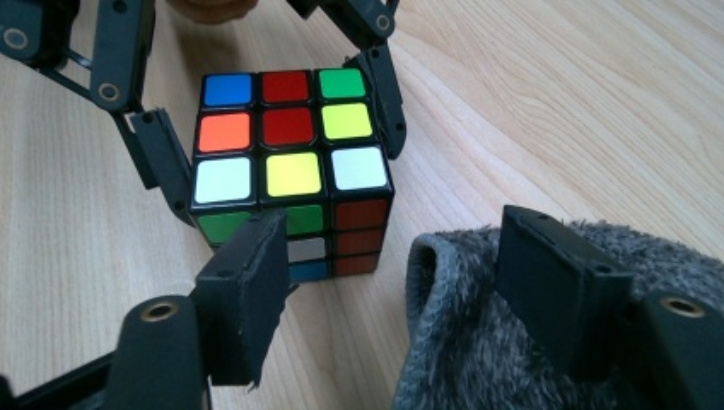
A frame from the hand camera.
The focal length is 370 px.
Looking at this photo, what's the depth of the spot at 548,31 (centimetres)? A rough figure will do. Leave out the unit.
25

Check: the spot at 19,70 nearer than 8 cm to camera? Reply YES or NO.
NO

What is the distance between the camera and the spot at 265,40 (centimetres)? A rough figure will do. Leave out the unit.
23

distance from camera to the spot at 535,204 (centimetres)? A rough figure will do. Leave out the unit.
18

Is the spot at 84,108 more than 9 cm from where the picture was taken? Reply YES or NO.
YES

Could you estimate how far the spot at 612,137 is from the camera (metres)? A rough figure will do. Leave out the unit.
0.20

